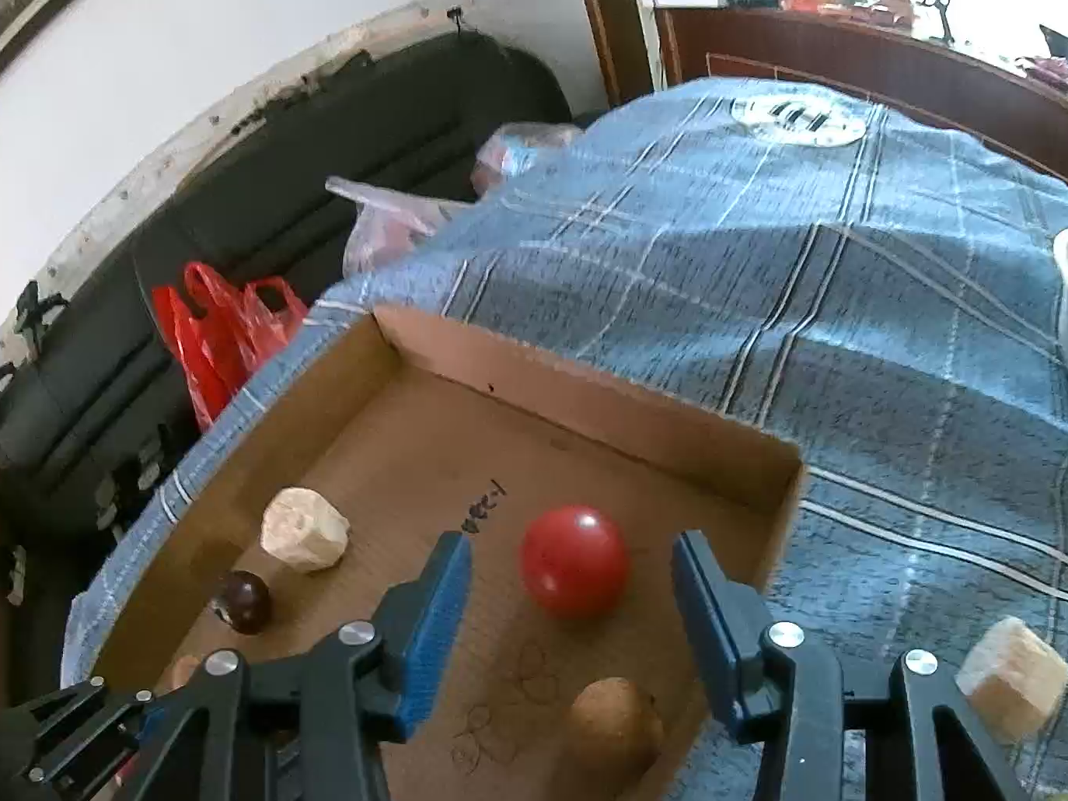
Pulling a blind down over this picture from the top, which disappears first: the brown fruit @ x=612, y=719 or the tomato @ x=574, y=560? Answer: the tomato
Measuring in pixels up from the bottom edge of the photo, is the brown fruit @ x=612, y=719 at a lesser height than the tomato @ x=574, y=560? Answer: yes
